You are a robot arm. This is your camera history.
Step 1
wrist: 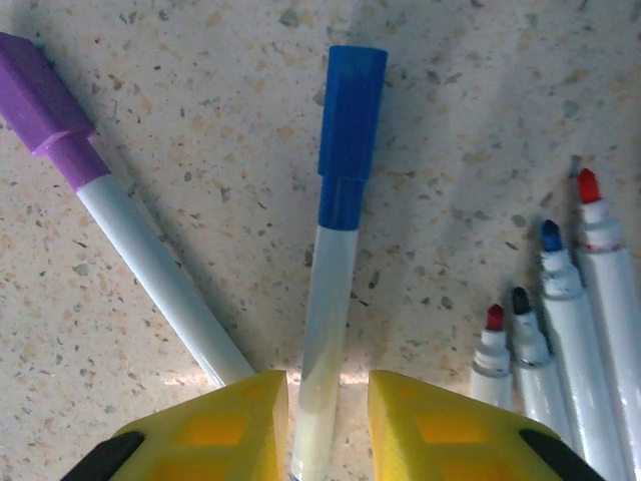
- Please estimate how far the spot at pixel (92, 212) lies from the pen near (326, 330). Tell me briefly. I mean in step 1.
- Estimated: 6.1 cm.
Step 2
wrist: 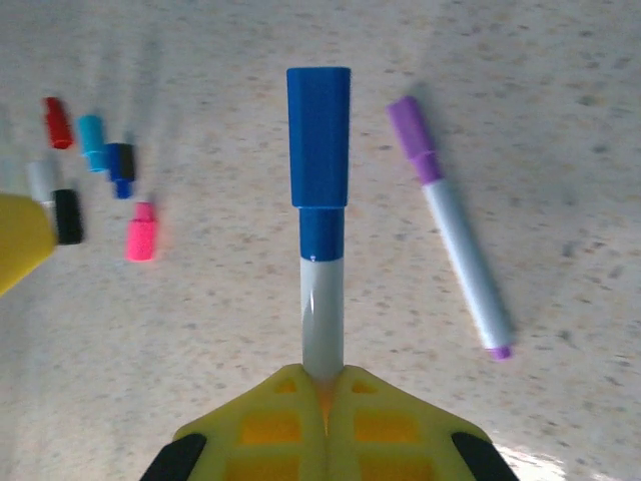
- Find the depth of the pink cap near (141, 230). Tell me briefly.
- It's roughly 23.3 cm from the lens.
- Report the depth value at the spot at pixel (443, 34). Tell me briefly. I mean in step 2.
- It's 15.5 cm away.
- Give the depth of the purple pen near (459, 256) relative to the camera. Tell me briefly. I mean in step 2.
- The depth is 15.5 cm.
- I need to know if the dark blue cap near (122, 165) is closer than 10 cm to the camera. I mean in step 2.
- no
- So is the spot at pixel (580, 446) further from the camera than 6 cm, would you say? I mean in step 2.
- yes
